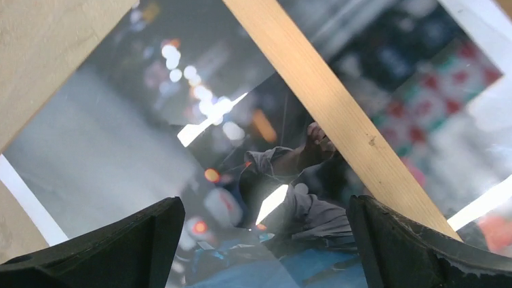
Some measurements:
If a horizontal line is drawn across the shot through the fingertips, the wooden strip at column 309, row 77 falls above it.
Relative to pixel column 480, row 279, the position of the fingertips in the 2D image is higher.
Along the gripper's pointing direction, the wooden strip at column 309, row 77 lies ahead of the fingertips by 0.035 m.
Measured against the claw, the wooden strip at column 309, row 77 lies right.
